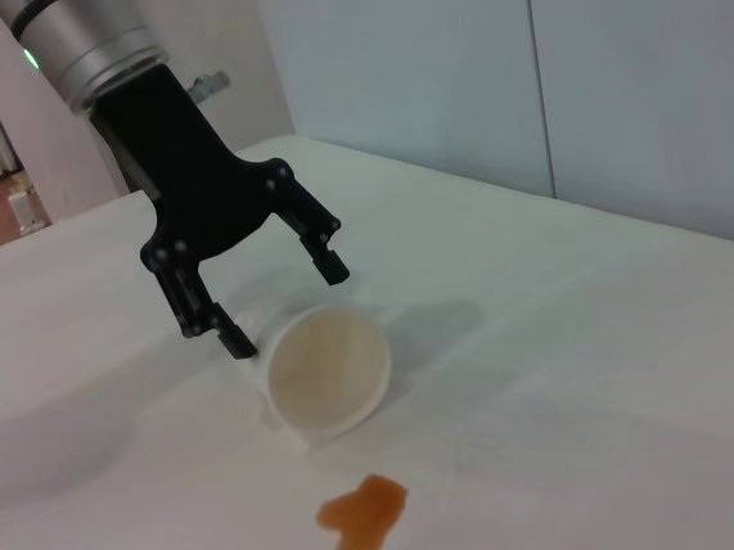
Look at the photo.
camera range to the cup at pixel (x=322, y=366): 0.444 metres
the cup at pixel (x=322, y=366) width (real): 0.080 metres
